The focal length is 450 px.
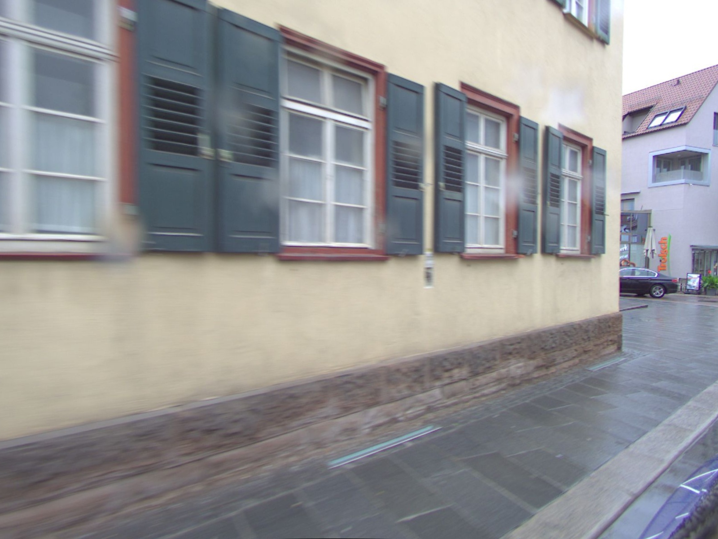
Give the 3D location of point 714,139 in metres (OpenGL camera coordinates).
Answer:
(25.18, 8.90, -32.85)

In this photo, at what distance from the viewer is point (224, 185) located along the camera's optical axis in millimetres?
2737

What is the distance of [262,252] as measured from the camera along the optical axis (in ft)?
9.81

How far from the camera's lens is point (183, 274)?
2673 millimetres

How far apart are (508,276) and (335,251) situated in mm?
2461

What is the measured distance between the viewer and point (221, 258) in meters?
2.83

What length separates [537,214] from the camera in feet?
18.0

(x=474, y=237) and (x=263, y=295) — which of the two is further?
(x=474, y=237)

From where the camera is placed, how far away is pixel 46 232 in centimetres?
227

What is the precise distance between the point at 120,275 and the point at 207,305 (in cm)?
54

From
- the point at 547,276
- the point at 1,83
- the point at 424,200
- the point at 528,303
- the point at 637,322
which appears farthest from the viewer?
the point at 637,322

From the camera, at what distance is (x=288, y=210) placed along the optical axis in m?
3.33

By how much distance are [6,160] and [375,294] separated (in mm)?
2607

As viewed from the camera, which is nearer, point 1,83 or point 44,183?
point 1,83

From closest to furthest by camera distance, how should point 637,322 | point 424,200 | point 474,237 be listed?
1. point 424,200
2. point 474,237
3. point 637,322

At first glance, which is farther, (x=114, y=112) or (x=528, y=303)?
(x=528, y=303)

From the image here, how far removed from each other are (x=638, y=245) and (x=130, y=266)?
38.4 meters

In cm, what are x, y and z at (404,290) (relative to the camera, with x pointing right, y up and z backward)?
(41, -18, -399)

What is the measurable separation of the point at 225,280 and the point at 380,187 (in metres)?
1.59

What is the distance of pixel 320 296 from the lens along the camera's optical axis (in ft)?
11.0

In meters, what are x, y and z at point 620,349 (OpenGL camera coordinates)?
(4.19, -1.23, -7.40)

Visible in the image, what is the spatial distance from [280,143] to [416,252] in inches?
63.4

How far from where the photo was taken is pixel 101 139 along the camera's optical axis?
96.2 inches
